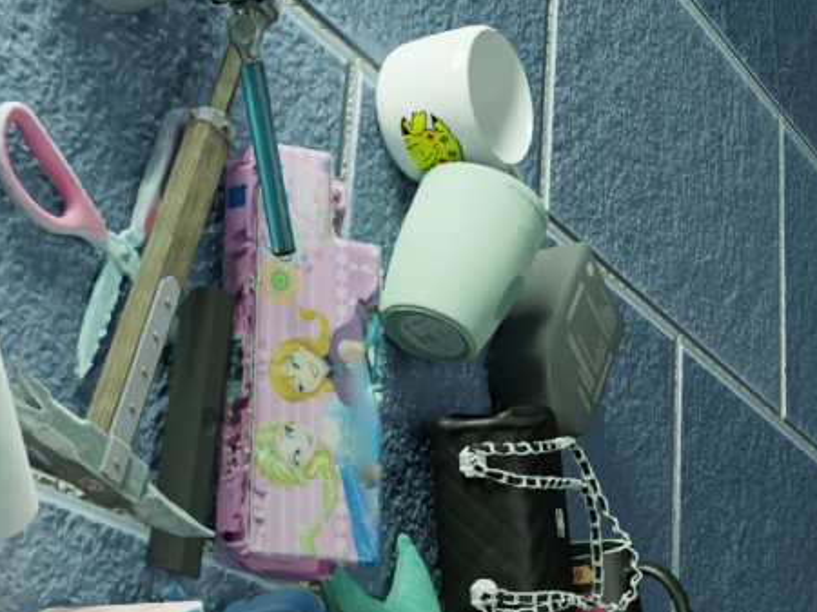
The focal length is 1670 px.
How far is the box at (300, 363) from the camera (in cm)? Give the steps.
Opposite edges: (298, 145), (295, 577)
Actual size ≈ 22.9 cm
Size in the image = √((298 − 295)² + (577 − 145)²) = 432 px
Distance = focal length × actual size / size in the image = 1670 × 22.9 / 432 = 88.5 cm
